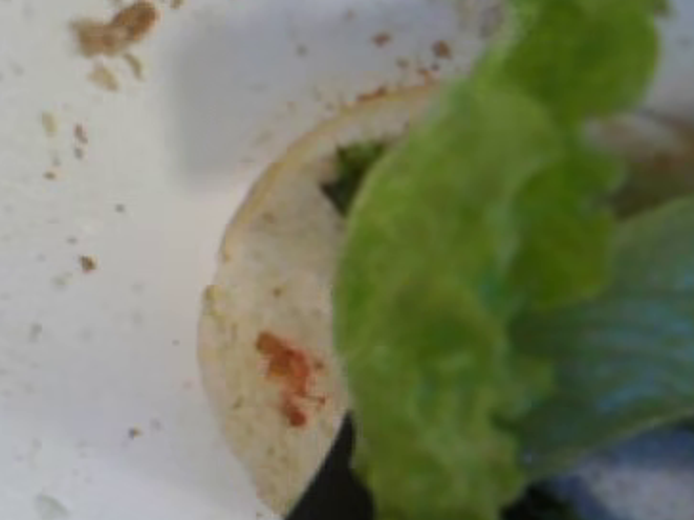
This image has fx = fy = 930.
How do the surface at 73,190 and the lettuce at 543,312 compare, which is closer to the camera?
the lettuce at 543,312
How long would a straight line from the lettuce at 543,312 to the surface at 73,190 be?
8.8cm
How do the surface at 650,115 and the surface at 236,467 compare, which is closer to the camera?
the surface at 650,115
